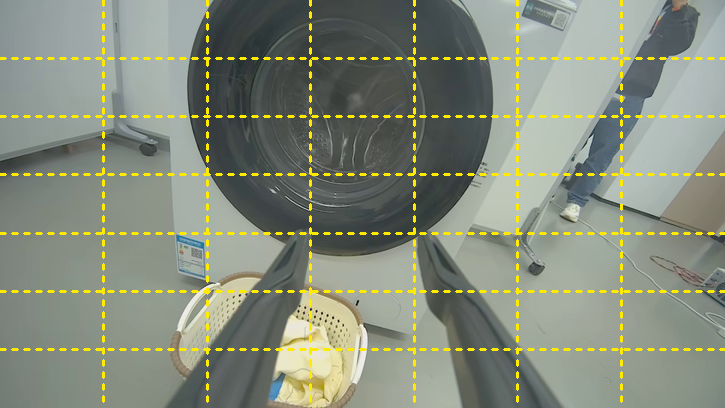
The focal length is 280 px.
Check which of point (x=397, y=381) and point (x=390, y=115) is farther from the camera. point (x=397, y=381)
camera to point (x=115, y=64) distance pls That's 110.3 centimetres.
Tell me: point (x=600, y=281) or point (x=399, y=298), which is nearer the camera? Point (x=399, y=298), I think.
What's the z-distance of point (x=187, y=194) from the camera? Its depth is about 56.6 centimetres.
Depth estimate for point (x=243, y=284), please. Roughly 56.9 centimetres.
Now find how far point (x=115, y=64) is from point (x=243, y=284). 122.9 centimetres
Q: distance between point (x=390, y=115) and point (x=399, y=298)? About 40.7 centimetres, straight-line.
